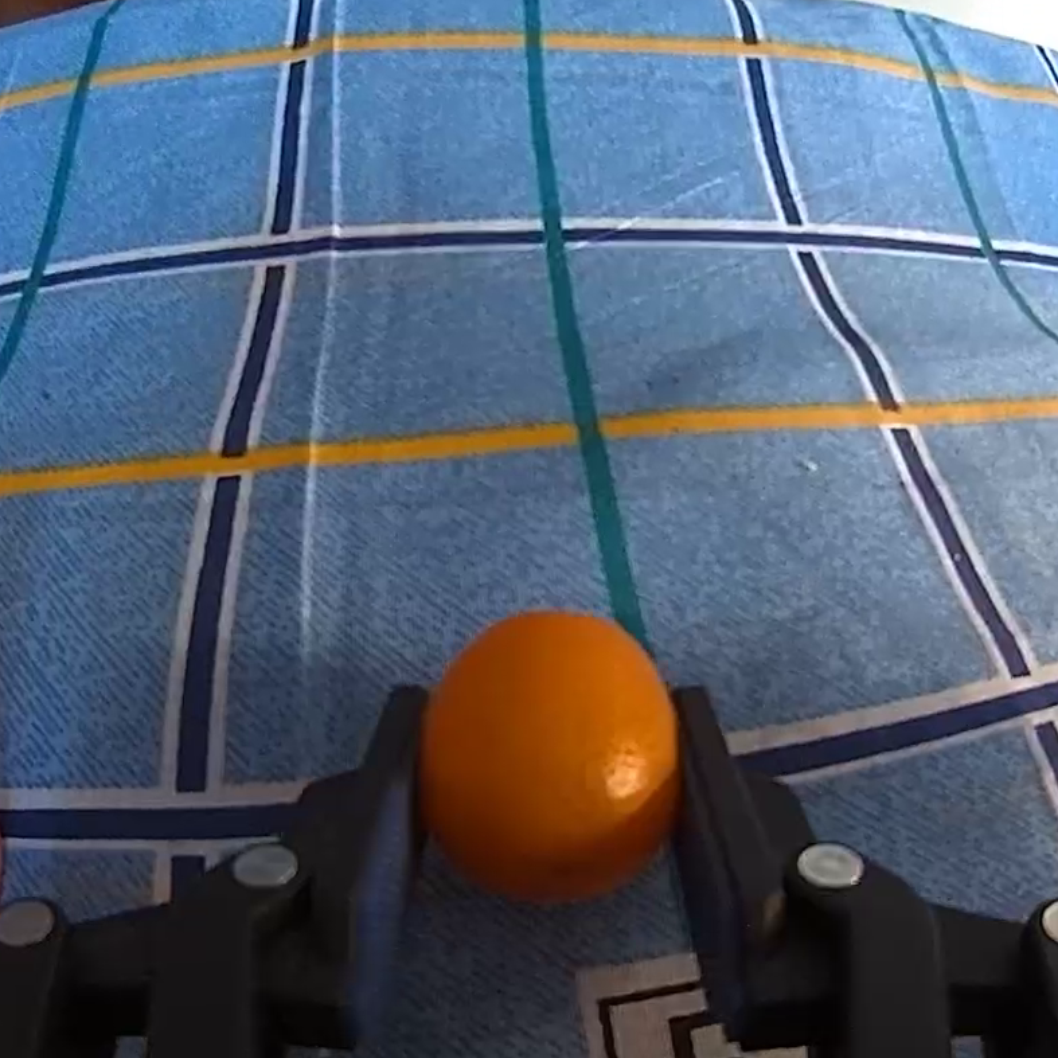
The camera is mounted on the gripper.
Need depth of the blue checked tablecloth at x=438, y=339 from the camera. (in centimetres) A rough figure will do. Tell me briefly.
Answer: Depth: 20 cm.
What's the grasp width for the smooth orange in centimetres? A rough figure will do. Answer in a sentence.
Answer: I'd put it at 3 cm.
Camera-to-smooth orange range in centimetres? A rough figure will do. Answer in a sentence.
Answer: The camera is 9 cm from the smooth orange.
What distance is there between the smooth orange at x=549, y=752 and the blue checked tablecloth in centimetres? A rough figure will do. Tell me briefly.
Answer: About 13 cm apart.
